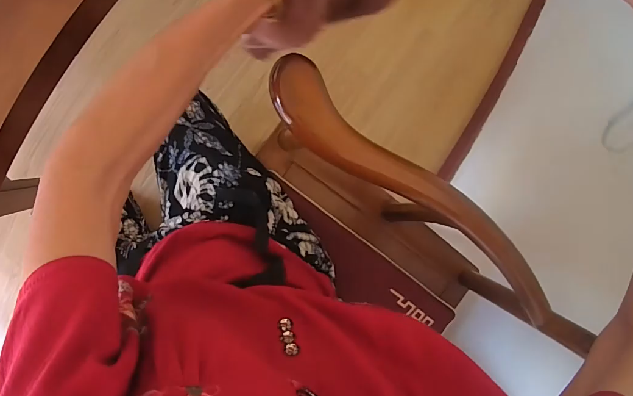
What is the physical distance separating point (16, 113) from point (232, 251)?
27.3 cm

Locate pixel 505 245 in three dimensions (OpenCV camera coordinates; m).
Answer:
(0.219, 0.052, 0.394)

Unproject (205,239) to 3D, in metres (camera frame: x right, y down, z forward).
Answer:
(-0.117, 0.043, 0.387)

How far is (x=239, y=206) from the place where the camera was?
0.472 m

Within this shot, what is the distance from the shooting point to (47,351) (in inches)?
5.29

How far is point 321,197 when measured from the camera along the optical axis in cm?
58.9

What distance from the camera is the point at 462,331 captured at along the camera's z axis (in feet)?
2.094

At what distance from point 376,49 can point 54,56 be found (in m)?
0.892

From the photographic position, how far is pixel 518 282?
0.409 metres

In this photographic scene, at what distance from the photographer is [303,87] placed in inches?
12.74

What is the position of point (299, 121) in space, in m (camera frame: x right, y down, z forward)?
(-0.014, -0.068, 0.332)

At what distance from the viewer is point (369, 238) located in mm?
618

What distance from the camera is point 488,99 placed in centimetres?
107.1

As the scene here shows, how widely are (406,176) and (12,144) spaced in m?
0.413

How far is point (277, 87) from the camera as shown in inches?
12.94

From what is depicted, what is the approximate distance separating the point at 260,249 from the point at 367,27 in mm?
830

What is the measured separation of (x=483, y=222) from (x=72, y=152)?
38.4 centimetres
